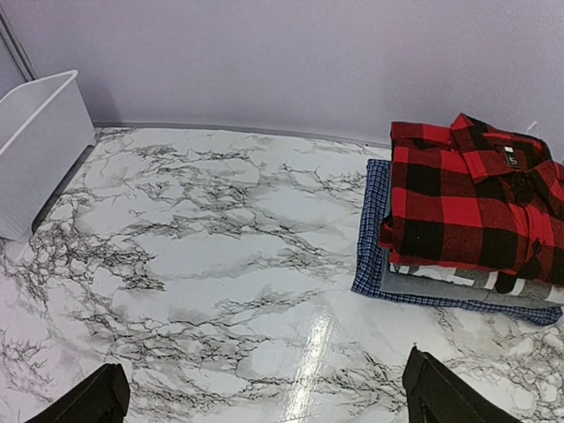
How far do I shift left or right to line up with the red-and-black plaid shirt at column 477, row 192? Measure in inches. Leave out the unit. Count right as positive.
8.7
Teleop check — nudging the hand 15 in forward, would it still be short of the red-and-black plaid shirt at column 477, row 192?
nope
